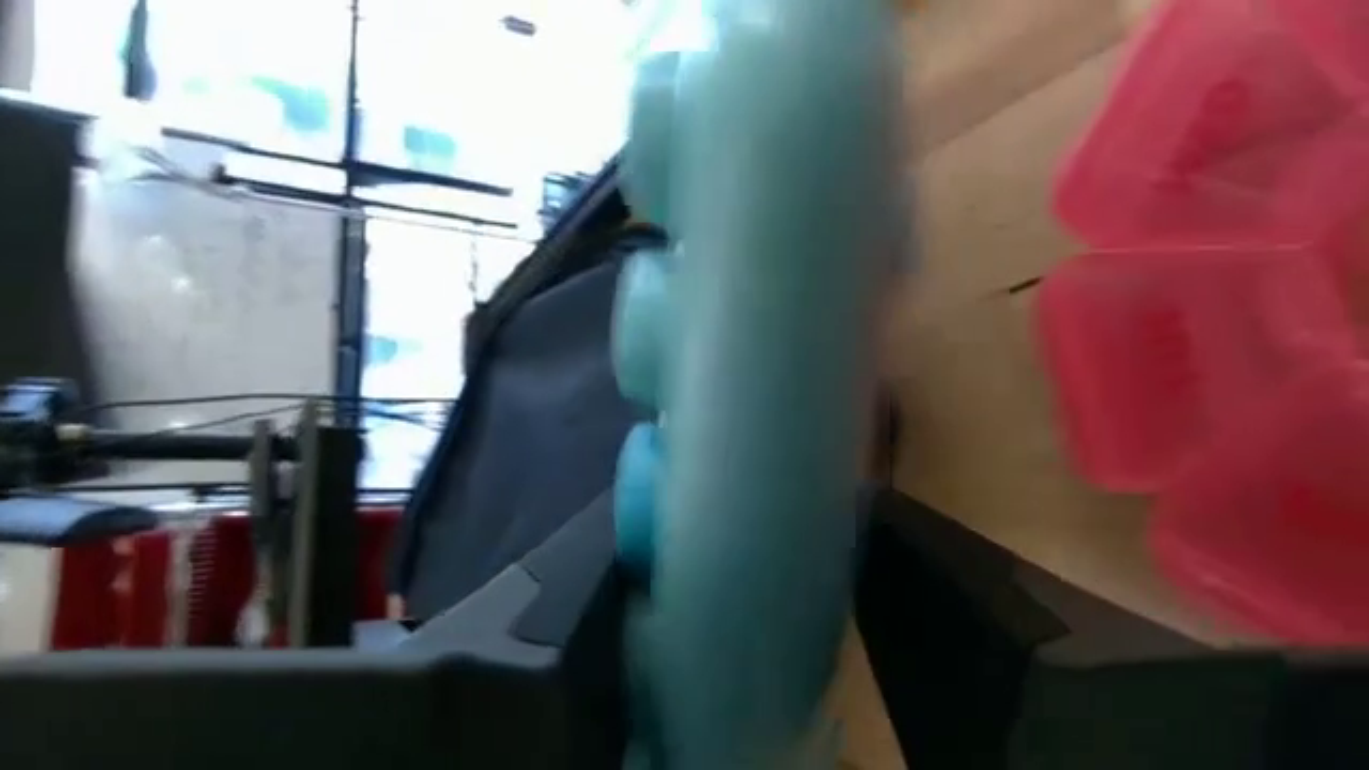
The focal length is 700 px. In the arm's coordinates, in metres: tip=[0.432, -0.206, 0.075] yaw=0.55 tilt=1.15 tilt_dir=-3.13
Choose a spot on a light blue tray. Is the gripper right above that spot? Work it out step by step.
Light blue tray: at (749, 364)
Going straight down, the gripper lands at: (1078, 499)
Error right in the picture ≈ 0.039 m (measured parallel to the ground, though from here the point appears left of the landing spot)
Error up in the picture ≈ 0.015 m
Picture right, in the arm's axes = (cos(yaw), sin(yaw)) = (cos(0.55), sin(0.55)) = (0.853, 0.523)
Picture up, in the arm's axes = (-sin(yaw), cos(yaw)) = (-0.523, 0.853)
Move = error right × picture right + error up × picture up = 0.039 × (0.853, 0.523) + 0.015 × (-0.523, 0.853) = (0.025, 0.033) m
Goal = tip + move = (0.432, -0.206) + (0.025, 0.033) = (0.457, -0.173) m
Length of the move = √(0.025² + 0.033²) = 0.041 m
Lined up (within 0.02 m)? 0.041 ≥ 0.02, so no
